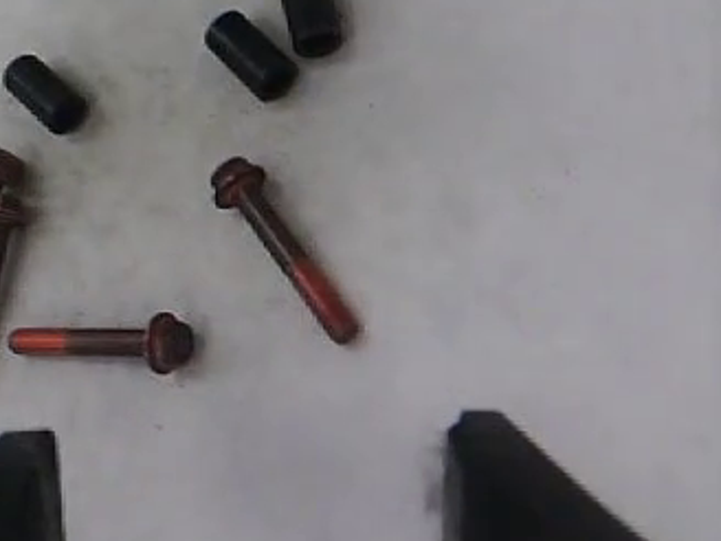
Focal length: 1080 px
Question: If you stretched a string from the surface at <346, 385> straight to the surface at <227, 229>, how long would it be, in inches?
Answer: I'd say 2.8 inches.

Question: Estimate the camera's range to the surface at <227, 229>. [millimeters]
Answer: About 368 millimeters from the camera.

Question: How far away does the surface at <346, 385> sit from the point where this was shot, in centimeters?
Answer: 33.8 centimeters, roughly.

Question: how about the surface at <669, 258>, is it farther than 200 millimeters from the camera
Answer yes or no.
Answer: yes

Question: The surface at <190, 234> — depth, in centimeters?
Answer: Roughly 37.3 centimeters from the viewpoint.

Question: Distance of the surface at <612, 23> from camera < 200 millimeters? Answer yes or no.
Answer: no

